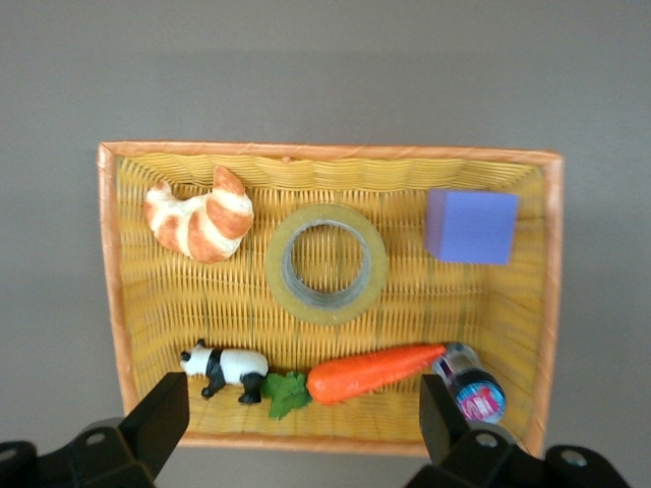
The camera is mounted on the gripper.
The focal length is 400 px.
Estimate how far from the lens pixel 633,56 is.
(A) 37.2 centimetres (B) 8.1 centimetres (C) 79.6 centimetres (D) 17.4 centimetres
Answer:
A
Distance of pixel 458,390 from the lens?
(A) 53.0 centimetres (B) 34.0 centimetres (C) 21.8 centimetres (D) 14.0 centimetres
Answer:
B
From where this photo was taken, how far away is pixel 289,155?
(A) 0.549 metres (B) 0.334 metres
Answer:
B
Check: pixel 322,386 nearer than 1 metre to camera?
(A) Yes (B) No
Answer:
A
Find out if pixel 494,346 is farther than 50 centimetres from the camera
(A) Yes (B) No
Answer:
B
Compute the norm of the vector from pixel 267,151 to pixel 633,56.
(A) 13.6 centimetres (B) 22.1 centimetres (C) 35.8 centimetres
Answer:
C
